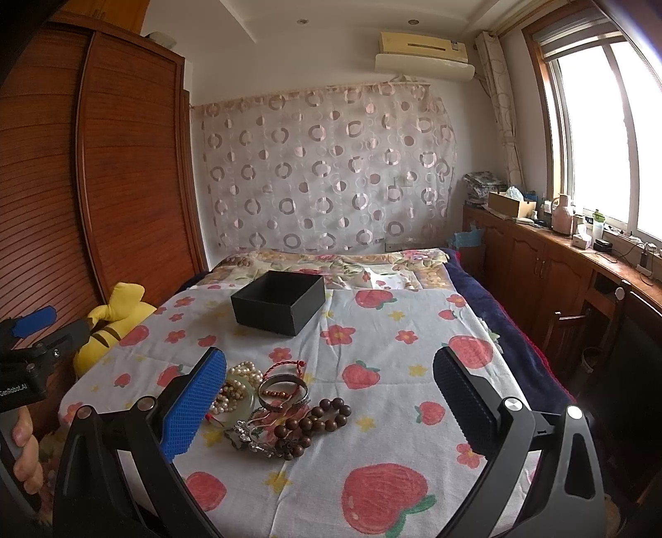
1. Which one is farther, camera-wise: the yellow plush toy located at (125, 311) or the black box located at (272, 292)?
yellow plush toy
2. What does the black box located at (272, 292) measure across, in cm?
16.1
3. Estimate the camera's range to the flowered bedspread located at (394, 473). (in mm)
180
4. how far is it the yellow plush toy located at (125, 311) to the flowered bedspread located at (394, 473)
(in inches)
33.1
